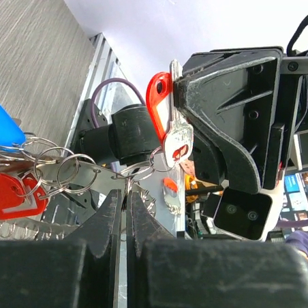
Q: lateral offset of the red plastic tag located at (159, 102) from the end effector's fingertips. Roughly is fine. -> That's 2 cm to the right.
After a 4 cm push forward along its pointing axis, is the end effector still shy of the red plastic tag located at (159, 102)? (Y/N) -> N
